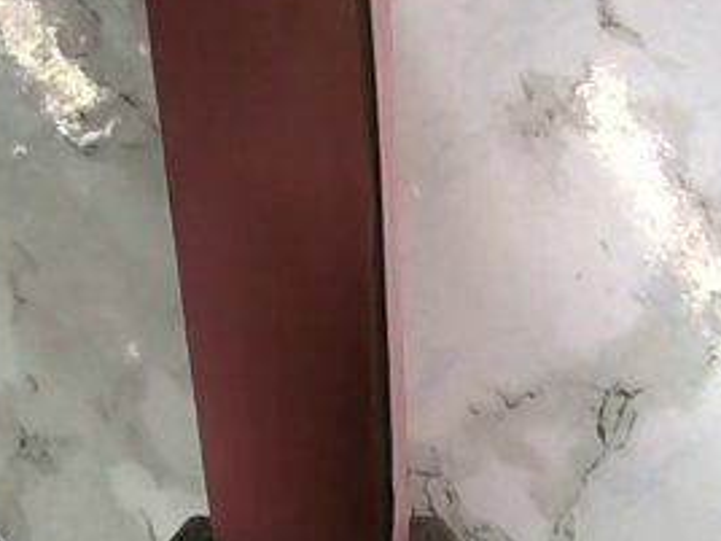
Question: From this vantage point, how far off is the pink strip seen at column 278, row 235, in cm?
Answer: 10.8cm.

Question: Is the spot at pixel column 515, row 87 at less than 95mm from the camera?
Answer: No.

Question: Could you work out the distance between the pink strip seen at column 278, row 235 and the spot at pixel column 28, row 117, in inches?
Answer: Around 4.2in.

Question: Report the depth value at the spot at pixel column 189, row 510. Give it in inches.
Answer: Looks like 8.4in.

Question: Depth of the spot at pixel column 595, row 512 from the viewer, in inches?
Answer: The spot at pixel column 595, row 512 sits about 8.4in away.

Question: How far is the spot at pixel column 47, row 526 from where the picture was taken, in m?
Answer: 0.215m.

